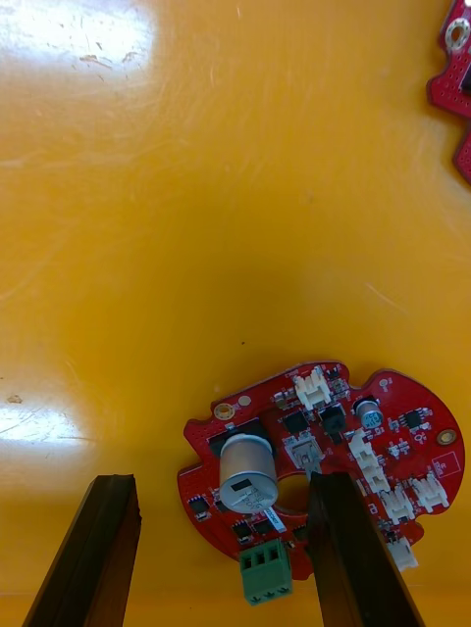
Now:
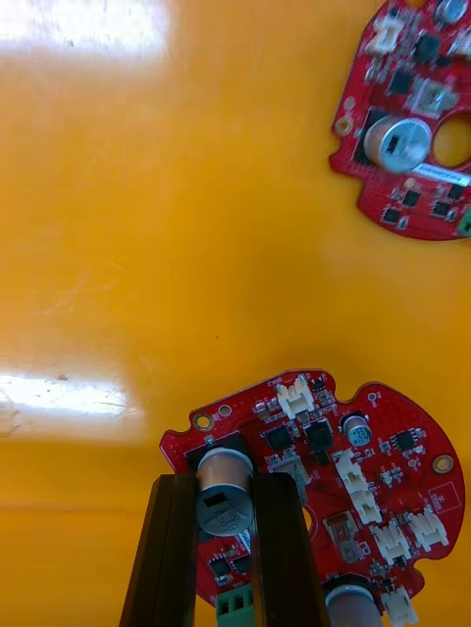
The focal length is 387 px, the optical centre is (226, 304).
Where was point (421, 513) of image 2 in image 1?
moved
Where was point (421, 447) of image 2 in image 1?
moved
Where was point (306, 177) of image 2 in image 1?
[389, 115]
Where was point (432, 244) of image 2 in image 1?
out of view
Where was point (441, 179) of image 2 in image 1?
out of view
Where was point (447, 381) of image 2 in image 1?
out of view
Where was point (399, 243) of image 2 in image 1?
out of view
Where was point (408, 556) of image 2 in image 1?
moved
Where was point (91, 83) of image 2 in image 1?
out of view
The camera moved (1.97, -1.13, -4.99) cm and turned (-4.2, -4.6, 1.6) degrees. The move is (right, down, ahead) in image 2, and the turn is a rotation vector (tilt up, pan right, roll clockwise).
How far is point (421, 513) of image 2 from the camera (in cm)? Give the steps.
Match in image 1: it moved, so can't triangulate
Estimated depth ≈ 11.6 cm
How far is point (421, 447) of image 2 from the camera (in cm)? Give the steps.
Match in image 1: it moved, so can't triangulate
Estimated depth ≈ 11.5 cm
